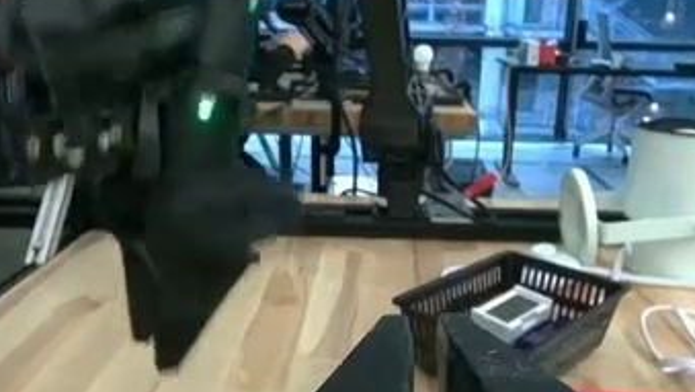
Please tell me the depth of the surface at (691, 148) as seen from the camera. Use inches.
23.3 inches.
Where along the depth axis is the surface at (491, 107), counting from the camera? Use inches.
178.8 inches.
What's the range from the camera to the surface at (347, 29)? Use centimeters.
182.4 centimeters.
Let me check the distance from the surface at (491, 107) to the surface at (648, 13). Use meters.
1.223 meters.
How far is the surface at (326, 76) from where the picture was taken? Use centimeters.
185.0 centimeters.
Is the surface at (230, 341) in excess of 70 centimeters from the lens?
No.
